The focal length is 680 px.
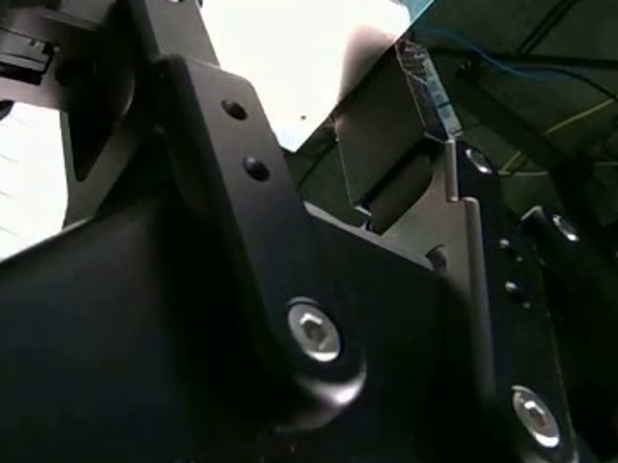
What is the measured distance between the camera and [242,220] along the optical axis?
0.077 meters

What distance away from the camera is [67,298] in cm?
6.7

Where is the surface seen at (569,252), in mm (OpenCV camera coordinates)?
(46, 3, 128)

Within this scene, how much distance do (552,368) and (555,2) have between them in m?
1.385

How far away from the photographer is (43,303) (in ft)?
0.212

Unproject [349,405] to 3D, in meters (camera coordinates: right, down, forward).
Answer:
(0.004, 0.019, 0.078)

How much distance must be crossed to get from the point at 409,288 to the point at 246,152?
32 mm

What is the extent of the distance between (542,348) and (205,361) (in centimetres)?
4.9

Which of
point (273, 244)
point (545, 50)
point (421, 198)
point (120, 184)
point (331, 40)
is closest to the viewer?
point (273, 244)

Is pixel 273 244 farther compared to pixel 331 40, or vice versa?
pixel 331 40

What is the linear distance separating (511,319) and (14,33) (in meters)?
0.085

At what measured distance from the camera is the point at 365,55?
164 mm

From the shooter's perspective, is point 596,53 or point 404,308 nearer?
point 404,308

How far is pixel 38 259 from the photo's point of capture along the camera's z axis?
6.8cm

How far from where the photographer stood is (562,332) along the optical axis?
12.5 cm

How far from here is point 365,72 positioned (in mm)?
167

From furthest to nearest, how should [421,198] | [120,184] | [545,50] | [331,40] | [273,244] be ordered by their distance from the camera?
[545,50], [331,40], [421,198], [120,184], [273,244]

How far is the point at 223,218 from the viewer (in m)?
0.076

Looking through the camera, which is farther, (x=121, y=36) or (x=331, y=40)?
(x=331, y=40)

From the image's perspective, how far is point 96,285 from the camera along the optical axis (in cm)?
7.0

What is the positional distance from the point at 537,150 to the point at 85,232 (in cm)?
161.9

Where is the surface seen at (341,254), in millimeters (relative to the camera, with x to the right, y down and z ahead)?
(4, 3, 96)

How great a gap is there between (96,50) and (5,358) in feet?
0.212
